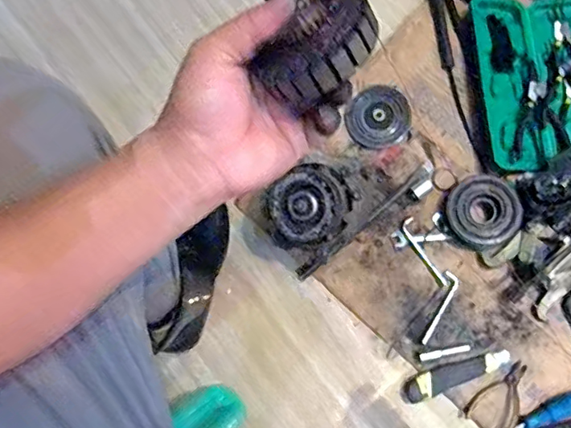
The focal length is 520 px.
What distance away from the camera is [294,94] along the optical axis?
1.039ft

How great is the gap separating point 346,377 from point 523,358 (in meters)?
0.269

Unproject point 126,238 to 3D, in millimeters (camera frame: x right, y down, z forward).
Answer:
(-94, 15, 324)

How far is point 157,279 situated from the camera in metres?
0.602

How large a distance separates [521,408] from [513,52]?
561 mm

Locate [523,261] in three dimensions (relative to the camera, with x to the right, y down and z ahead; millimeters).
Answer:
(361, 71, 752)

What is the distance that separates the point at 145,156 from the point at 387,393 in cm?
58.1

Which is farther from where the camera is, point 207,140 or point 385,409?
point 385,409

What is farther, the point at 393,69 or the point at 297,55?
the point at 393,69

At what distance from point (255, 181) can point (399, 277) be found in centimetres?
50.8

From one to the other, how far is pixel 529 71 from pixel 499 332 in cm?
41.8

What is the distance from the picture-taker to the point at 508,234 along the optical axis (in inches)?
29.64

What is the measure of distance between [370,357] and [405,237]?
194mm

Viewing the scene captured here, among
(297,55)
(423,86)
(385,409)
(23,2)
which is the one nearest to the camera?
(297,55)

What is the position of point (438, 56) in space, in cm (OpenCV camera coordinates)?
(25.5, -26.2, 86.2)

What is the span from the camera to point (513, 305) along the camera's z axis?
75.1 cm

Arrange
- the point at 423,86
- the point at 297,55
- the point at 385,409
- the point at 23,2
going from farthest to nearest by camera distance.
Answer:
the point at 23,2
the point at 423,86
the point at 385,409
the point at 297,55

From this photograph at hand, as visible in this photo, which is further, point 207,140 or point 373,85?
point 373,85

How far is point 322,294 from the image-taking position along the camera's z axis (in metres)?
0.793

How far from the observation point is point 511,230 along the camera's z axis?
751 millimetres

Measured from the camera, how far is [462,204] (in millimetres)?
778

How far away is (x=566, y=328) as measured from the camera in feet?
2.416

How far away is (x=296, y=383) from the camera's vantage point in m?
0.780
